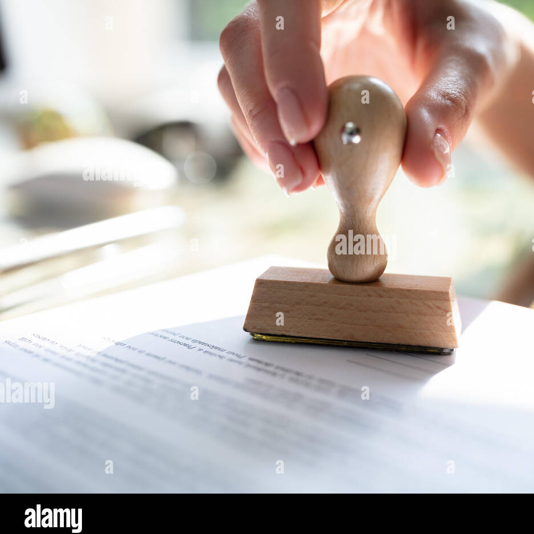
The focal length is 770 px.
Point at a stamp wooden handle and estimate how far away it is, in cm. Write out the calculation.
Pixel: (359, 170)
Endpoints: (355, 281), (364, 76)
Span in pixels = √((364 - 355)² + (281 - 76)²) = 205 px
True span ≈ 6.2 cm
Depth = focal length · true span / span in pixels = 770 · 6.2 / 205 = 23.3 cm
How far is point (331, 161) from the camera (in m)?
0.231
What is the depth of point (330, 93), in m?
0.228
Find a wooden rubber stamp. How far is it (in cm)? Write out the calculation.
Pixel: (356, 246)
Endpoints: (356, 346), (361, 76)
Span in pixels = √((361 - 356)² + (346 - 76)²) = 270 px
True span ≈ 8.5 cm
Depth = focal length · true span / span in pixels = 770 · 8.5 / 270 = 24.2 cm
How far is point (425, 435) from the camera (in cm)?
19.5
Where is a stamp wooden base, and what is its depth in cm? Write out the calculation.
Pixel: (354, 311)
Endpoints: (250, 303), (459, 318)
Span in pixels = √((459 - 250)² + (318 - 303)²) = 210 px
True span ≈ 6.6 cm
Depth = focal length · true span / span in pixels = 770 · 6.6 / 210 = 24.2 cm
